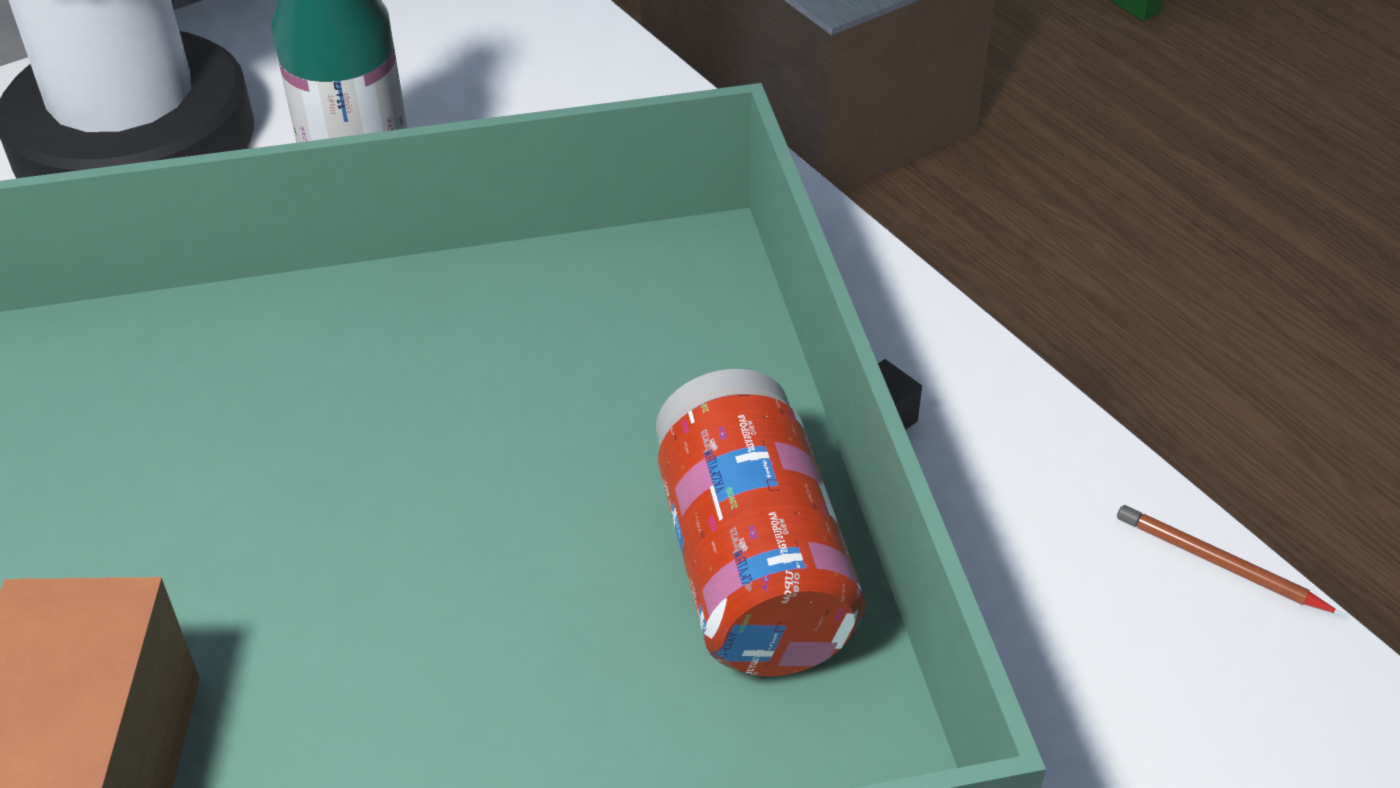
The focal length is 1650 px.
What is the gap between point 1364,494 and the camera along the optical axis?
1.55 m

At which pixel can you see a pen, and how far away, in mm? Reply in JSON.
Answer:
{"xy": [1223, 559], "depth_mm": 688}

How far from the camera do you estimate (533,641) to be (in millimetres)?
665

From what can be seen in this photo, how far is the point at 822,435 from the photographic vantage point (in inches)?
29.33

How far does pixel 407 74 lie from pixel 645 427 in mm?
322

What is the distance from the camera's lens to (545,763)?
625mm

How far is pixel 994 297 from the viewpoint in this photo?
1.75 meters

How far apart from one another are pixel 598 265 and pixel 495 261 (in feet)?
0.17

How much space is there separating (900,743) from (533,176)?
0.34 metres

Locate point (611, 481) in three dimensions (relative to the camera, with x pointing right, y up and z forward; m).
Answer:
(-0.039, -0.038, 0.726)

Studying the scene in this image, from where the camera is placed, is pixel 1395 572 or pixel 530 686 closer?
pixel 530 686

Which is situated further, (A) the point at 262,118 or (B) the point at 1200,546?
(A) the point at 262,118

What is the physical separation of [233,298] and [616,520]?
242mm

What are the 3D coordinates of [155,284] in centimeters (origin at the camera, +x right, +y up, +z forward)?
(-26.9, 5.4, 81.7)

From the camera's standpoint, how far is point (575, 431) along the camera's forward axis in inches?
29.45

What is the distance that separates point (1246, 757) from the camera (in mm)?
628

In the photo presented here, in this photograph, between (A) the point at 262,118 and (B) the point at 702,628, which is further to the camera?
(A) the point at 262,118

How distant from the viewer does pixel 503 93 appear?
3.090 feet
